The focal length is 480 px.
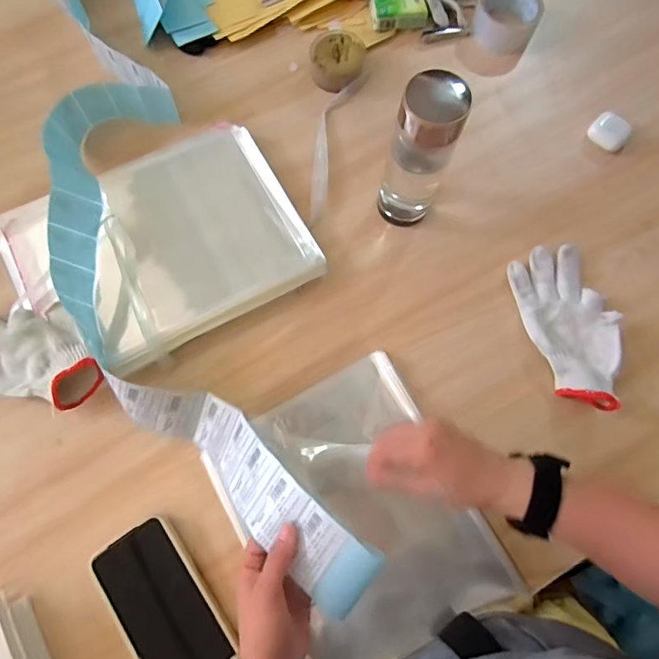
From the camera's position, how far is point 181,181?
60.8cm

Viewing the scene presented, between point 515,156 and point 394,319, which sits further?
point 515,156

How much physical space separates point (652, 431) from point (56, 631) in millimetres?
660

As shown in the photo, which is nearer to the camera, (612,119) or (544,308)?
(544,308)

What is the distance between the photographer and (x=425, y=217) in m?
0.60

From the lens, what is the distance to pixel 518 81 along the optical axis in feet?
2.21

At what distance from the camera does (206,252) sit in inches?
23.28

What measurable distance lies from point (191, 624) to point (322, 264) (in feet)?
1.29

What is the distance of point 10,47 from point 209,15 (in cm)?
28.2

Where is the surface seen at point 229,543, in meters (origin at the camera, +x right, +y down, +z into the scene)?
(-0.101, 0.214, 0.486)

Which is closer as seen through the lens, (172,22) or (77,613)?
(77,613)

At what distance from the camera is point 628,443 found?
0.54 metres

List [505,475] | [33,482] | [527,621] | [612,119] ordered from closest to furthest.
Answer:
[505,475]
[527,621]
[33,482]
[612,119]

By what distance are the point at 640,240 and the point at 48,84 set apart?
32.58 inches

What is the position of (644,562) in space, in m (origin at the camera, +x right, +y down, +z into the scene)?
(0.231, 0.170, 0.364)

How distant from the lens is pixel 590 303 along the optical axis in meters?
0.57

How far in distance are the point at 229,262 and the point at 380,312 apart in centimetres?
19.5

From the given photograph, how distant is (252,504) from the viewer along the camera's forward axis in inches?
16.80

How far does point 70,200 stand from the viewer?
0.54 meters

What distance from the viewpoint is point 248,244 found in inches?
23.04

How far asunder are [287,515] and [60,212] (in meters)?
0.41

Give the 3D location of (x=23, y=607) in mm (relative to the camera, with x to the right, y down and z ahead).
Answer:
(-290, 263, 454)

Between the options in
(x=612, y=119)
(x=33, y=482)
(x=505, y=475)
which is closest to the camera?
(x=505, y=475)
